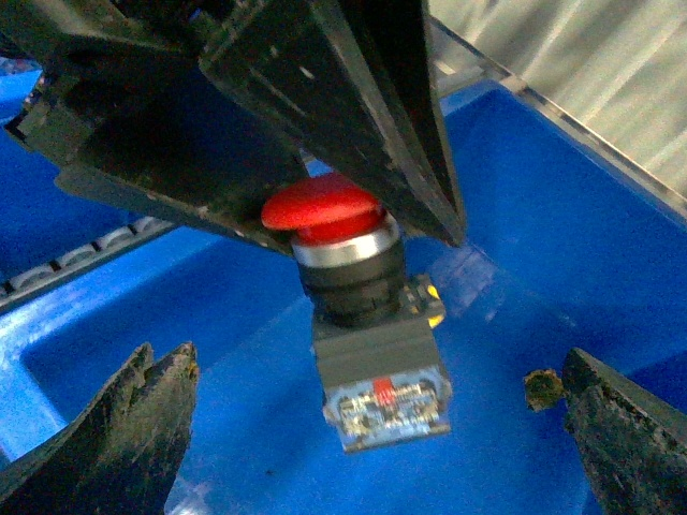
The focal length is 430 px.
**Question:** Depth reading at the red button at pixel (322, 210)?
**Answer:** The camera's distance to the red button at pixel (322, 210) comes out to 94 mm.

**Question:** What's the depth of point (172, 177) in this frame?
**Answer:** Point (172, 177) appears at a camera distance of 100 mm.

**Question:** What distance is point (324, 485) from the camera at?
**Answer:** In this image, the depth of point (324, 485) is roughly 315 mm.

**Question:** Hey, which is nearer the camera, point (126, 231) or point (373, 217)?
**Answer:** Between point (126, 231) and point (373, 217), the one that comes first in depth is point (373, 217).

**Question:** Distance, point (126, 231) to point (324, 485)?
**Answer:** A string stretched from point (126, 231) to point (324, 485) would measure 298 mm.

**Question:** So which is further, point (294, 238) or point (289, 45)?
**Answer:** Checking point (294, 238) against point (289, 45), the farther from the camera turns out to be point (294, 238).

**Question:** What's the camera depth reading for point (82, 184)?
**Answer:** The distance between the lens and point (82, 184) is 96 mm.

